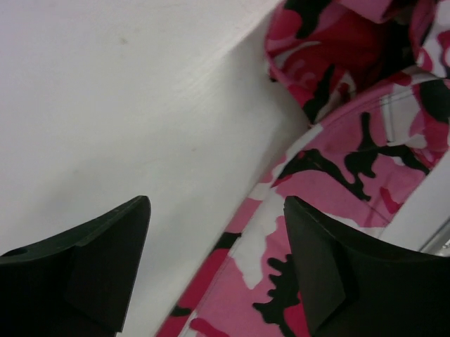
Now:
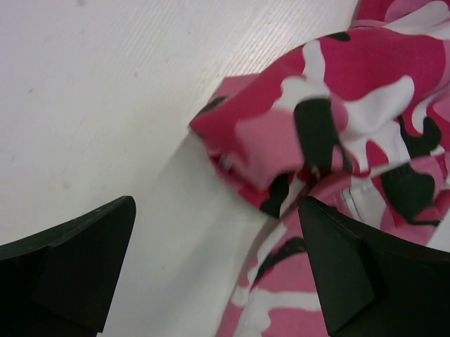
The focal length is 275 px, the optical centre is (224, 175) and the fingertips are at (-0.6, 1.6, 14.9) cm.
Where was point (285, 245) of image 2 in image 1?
[308, 156]
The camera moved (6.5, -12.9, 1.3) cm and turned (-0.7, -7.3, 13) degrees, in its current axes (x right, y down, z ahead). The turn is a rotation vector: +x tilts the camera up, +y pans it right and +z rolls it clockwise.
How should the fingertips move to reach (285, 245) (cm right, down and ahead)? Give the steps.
Same point in image 1: (308, 156)
Lens distortion: small
Without the rotation = (308, 156) rotated by (0.7, 7.3, -13) degrees = (341, 128)
Shift in y = 128 - 245 = -117 px
Pixels from centre = 128 - 175 = -47 px
Depth = (focal length × move down - pixels from centre × move ahead) / shift = (275 × (-12.9) - (-47) × 1.3) / (-117) = (-3547.5 - (-61.1)) / (-117) = -3486.4 / (-117) = 29.8 cm
Right of the camera = (x - centre x) × depth / focal length = (285 - 224) × 29.8 / 275 = 6.6 cm
Down from the camera = (y - centre y) × depth / focal length = (245 - 175) × 29.8 / 275 = 7.6 cm
From the fingertips = (right, down, depth) - fingertips = (6.6, 7.6, 29.8) - (-0.6, 1.6, 14.9) = (7.2, 6.0, 14.9) cm
Is that point where the fingertips would close? no
